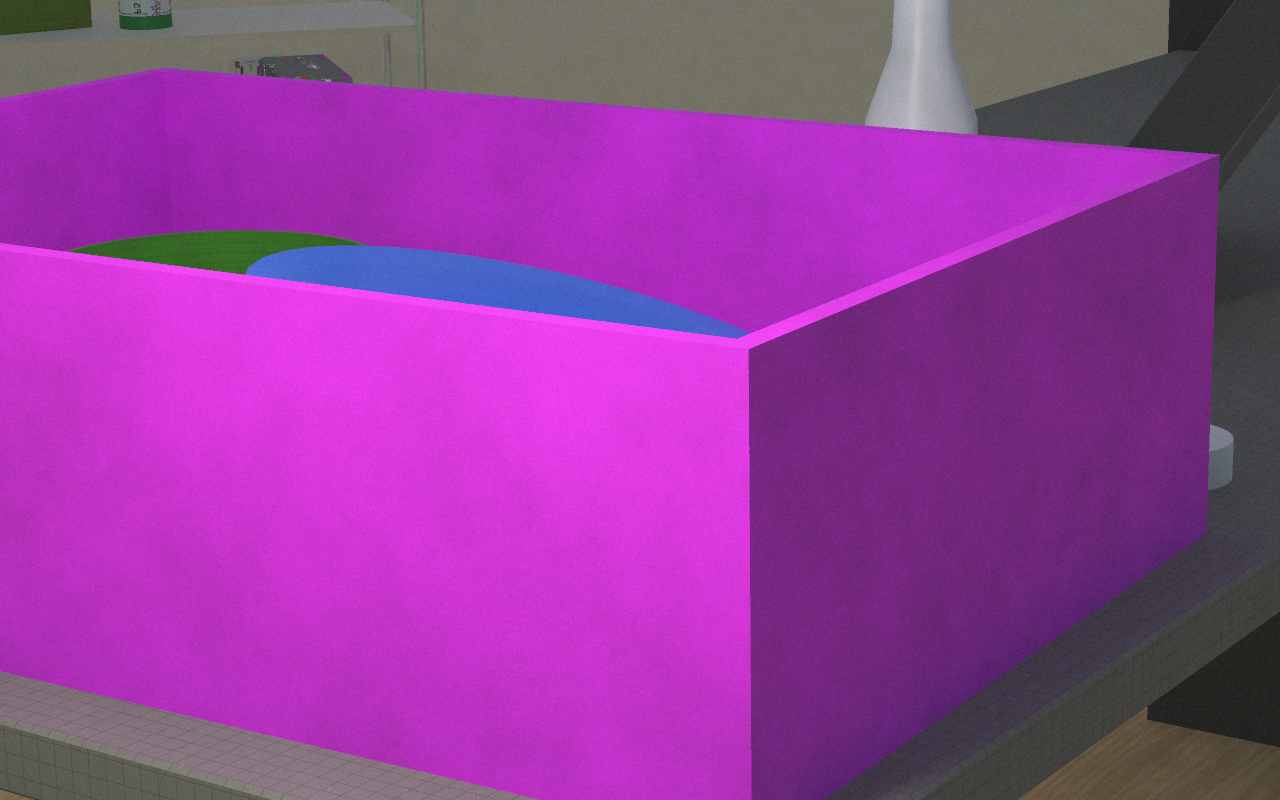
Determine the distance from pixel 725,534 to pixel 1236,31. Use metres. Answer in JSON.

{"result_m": 0.99}

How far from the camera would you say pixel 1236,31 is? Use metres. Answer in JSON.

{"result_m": 1.80}

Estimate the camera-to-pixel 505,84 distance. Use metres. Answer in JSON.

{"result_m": 4.26}

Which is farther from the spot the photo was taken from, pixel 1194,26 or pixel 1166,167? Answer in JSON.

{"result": "pixel 1194,26"}

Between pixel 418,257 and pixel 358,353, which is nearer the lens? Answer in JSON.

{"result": "pixel 358,353"}

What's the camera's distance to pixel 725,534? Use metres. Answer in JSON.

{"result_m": 0.91}

